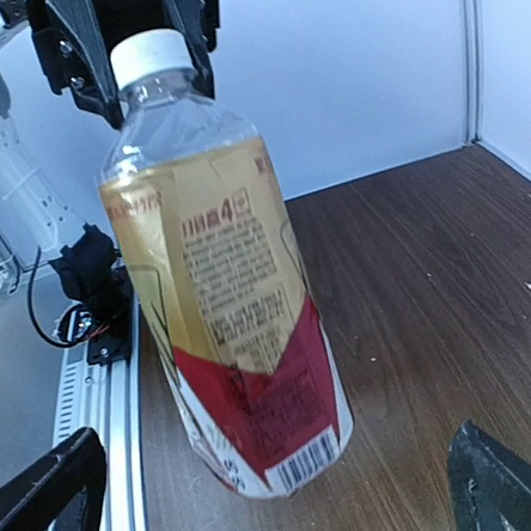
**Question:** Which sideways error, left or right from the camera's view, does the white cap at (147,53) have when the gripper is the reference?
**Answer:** left

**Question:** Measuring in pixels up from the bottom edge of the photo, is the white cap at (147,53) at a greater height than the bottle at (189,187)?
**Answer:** yes

